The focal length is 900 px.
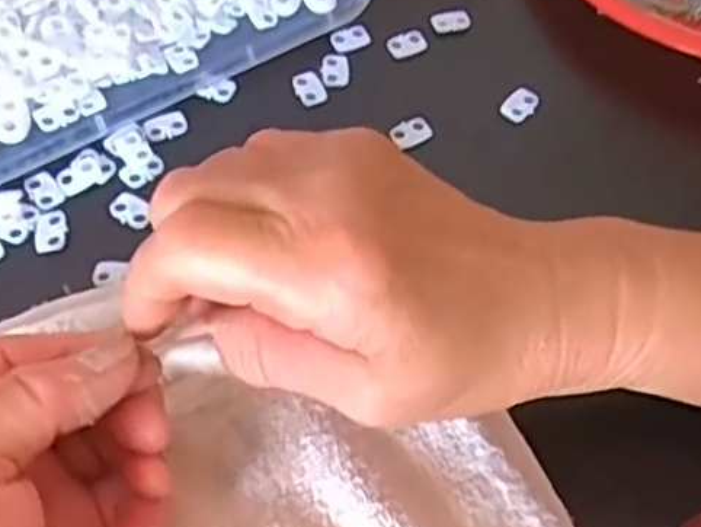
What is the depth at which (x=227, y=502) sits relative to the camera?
11.82 inches

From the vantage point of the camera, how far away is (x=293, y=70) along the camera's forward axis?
16.64 inches

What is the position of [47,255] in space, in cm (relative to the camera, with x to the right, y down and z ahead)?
(-12.2, -0.3, 36.4)

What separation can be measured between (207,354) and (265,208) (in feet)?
0.170

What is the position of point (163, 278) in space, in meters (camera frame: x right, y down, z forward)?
(-0.049, 0.004, 0.236)

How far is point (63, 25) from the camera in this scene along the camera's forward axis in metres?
0.403

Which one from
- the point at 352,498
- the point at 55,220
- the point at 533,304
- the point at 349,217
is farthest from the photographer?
the point at 55,220

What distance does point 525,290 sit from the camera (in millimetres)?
242

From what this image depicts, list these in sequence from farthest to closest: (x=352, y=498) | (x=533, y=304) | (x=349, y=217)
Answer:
1. (x=352, y=498)
2. (x=533, y=304)
3. (x=349, y=217)

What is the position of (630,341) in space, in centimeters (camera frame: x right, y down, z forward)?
(7.8, 2.2, 24.8)

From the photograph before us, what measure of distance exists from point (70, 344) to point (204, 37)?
0.200 meters

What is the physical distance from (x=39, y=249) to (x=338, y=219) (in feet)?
0.627

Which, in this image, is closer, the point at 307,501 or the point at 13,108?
the point at 307,501

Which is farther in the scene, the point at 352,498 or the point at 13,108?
the point at 13,108

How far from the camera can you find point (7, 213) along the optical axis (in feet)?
1.223

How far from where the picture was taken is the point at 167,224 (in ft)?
0.769

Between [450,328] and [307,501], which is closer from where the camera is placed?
[450,328]

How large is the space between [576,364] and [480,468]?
7.6 centimetres

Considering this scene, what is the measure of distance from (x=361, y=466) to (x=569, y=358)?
90 mm

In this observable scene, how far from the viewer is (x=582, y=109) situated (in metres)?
0.489

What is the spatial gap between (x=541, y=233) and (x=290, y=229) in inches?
3.20

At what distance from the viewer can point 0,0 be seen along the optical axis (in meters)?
0.406

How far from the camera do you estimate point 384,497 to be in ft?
0.954
